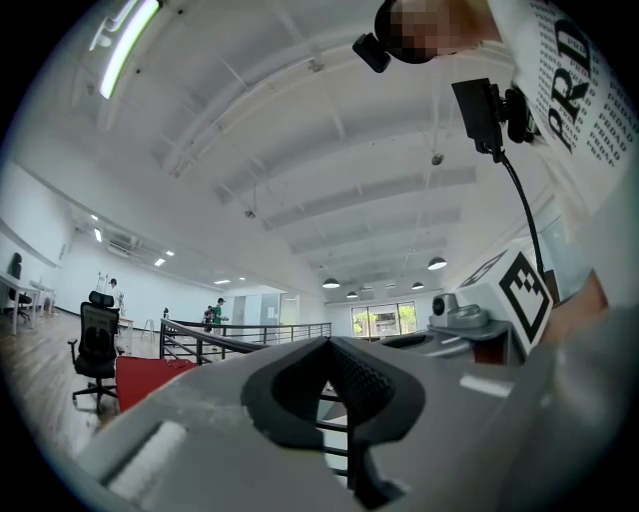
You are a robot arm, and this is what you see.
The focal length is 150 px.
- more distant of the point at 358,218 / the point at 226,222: The point at 358,218
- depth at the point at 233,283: 18.6 feet
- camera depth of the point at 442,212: 11.3 feet
